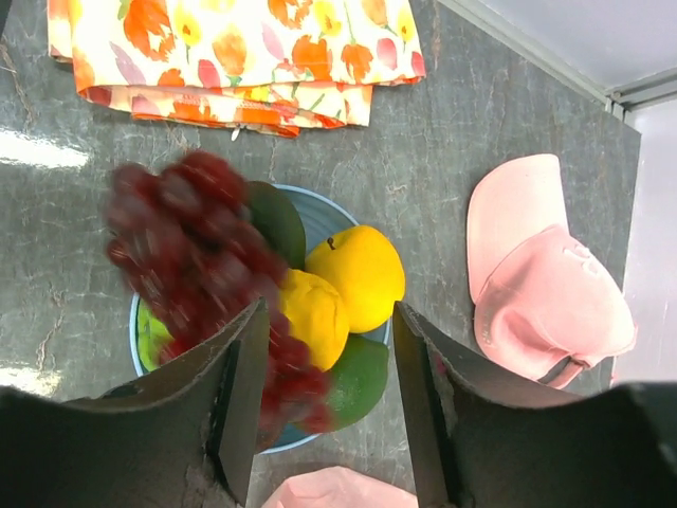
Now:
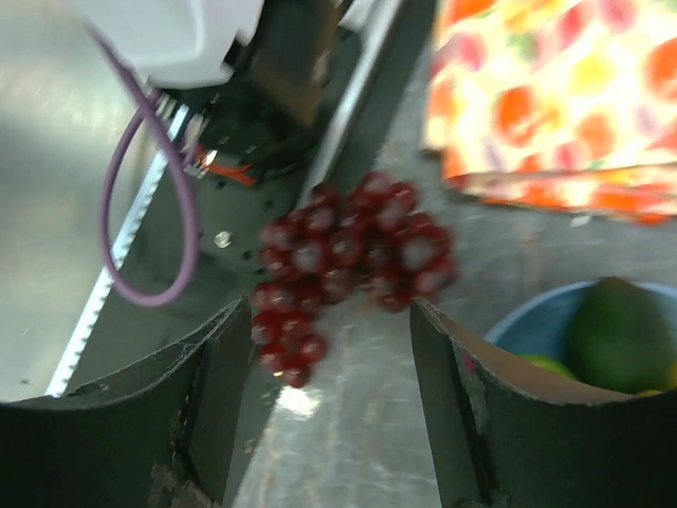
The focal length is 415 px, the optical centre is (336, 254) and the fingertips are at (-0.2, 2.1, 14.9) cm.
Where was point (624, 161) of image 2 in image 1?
[259, 79]
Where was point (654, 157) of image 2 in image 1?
[283, 75]
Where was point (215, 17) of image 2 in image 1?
out of view
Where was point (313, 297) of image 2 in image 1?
out of view
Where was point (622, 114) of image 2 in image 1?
[251, 34]
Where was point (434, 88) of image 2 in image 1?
out of view
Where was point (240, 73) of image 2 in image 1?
out of view
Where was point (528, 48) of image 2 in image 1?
out of view
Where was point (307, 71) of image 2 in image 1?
out of view
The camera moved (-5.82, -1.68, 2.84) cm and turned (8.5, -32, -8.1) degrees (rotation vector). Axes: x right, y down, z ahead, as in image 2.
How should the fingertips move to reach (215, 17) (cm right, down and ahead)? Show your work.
Same point in image 1: out of view, so can't triangulate
Depth by eye ≈ 14.3 cm
Right of the camera = (x − centre x) × depth / focal length = (215 − 336) × 14.3 / 415 = -4.2 cm
Down from the camera = (y − centre y) × depth / focal length = (17 − 254) × 14.3 / 415 = -8.2 cm
Offset = (right, down, depth) − fingertips = (-4.2, -8.2, 14.3) − (-0.2, 2.1, 14.9) = (-4.0, -10.3, -0.6) cm
Would closing now pinch that exact spot? no
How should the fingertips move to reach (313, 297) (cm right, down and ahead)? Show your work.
Same point in image 1: out of view, so can't triangulate
Depth by eye ≈ 26.2 cm
Right of the camera = (x − centre x) × depth / focal length = (313 − 336) × 26.2 / 415 = -1.5 cm
Down from the camera = (y − centre y) × depth / focal length = (297 − 254) × 26.2 / 415 = 2.7 cm
Offset = (right, down, depth) − fingertips = (-1.5, 2.7, 26.2) − (-0.2, 2.1, 14.9) = (-1.3, 0.6, 11.3) cm
Would closing now pinch that exact spot? no
